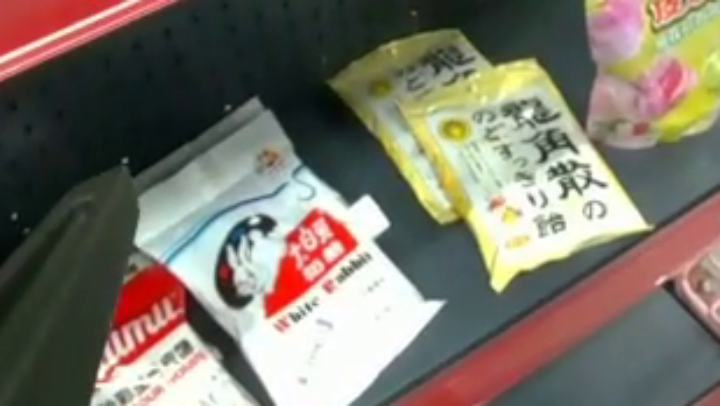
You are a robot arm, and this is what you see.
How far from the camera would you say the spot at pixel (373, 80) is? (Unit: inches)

27.0

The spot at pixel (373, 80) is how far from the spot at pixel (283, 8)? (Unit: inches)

4.1

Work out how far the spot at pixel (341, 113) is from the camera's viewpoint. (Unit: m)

0.688

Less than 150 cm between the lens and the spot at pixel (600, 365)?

yep

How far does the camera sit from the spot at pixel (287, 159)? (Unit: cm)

60.1

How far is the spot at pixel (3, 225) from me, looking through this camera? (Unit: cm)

61.7

